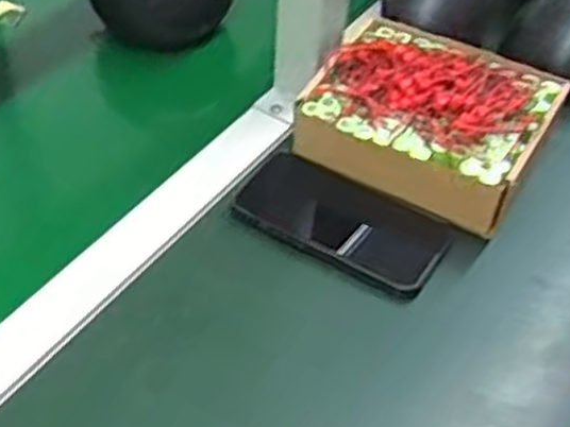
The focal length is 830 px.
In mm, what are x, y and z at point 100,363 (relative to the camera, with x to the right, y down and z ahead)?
(-113, 93, 498)

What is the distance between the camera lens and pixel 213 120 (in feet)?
2.669

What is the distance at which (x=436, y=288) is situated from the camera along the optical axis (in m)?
0.573

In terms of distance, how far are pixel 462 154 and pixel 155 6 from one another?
0.291 metres

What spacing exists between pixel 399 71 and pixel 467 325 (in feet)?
0.635

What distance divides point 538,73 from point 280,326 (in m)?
0.280

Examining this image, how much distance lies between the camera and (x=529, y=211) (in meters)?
0.614

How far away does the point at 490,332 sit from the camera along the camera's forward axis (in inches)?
21.57

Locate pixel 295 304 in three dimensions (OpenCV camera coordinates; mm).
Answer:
(7, 61, 553)

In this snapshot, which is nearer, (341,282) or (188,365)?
(188,365)

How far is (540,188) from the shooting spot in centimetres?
63.3

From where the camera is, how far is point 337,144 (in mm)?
615

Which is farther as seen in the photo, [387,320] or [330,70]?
[330,70]

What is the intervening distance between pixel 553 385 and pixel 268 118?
304mm

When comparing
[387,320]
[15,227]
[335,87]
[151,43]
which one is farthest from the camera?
[15,227]

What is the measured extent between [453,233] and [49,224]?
0.524 metres

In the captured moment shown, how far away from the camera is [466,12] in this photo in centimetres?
77.7

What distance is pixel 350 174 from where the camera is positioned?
0.623 meters

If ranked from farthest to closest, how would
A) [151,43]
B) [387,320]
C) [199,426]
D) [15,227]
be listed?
1. [15,227]
2. [151,43]
3. [387,320]
4. [199,426]

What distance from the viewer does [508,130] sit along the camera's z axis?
60.0 centimetres

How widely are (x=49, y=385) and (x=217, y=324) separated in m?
0.117

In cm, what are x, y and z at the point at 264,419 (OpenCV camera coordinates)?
(-1.2, 12.6, 50.0)

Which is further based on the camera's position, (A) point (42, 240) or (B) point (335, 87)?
(A) point (42, 240)
